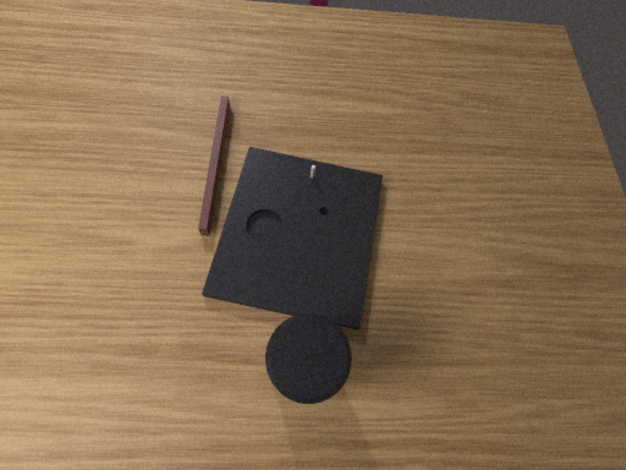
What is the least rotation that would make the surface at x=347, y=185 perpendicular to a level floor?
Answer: 90°
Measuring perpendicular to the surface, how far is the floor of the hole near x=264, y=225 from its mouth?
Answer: 8 millimeters
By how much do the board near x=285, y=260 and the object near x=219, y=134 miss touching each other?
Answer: 15 millimeters
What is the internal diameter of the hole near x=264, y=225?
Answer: 42 millimeters
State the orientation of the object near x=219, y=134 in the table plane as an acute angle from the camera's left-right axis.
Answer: 88°
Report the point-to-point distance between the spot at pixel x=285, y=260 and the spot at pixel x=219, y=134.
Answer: 185 millimeters
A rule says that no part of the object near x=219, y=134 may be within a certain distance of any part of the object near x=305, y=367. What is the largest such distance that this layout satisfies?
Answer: 147 millimeters
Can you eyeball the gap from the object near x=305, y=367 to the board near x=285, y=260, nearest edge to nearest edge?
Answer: 16 millimeters
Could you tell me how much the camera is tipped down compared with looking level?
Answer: 67°
